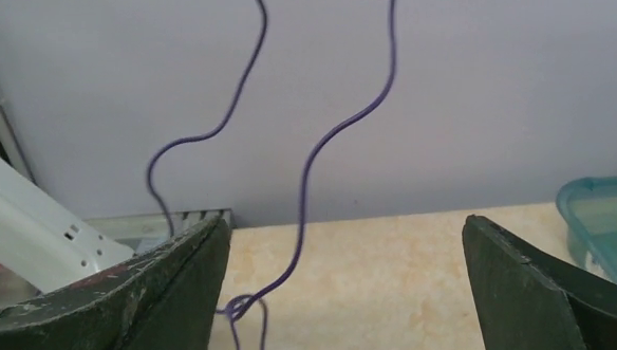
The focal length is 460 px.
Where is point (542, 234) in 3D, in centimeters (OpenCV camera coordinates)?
(35.6, 9.0, 66.0)

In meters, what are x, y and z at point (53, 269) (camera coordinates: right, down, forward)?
(-0.209, 0.077, 0.402)

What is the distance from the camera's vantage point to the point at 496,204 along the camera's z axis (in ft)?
2.575

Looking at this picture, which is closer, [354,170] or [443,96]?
[443,96]

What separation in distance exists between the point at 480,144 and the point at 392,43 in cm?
22.8

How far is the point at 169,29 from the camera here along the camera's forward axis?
2.085 ft

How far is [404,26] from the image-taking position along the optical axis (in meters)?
0.628

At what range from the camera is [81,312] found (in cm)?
7.8

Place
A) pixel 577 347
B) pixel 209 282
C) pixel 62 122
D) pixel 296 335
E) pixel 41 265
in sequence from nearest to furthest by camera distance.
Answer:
pixel 577 347
pixel 209 282
pixel 41 265
pixel 296 335
pixel 62 122

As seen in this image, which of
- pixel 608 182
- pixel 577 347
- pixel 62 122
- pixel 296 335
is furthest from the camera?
pixel 62 122

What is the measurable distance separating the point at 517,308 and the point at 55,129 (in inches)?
29.63

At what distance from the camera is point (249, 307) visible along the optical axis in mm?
608

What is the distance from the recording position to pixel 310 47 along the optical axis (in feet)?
2.117

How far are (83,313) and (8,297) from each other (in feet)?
2.283

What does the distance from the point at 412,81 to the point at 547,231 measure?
30.9 cm

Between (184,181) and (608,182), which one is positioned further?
(184,181)

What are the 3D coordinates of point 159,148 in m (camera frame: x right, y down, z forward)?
(-0.228, -0.041, 0.733)

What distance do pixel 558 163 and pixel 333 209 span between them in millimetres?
397

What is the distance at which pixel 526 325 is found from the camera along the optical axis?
9.4 centimetres

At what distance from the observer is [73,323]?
0.239ft

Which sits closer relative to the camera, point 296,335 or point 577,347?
point 577,347

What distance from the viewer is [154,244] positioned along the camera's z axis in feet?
2.397

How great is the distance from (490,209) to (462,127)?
0.478 ft
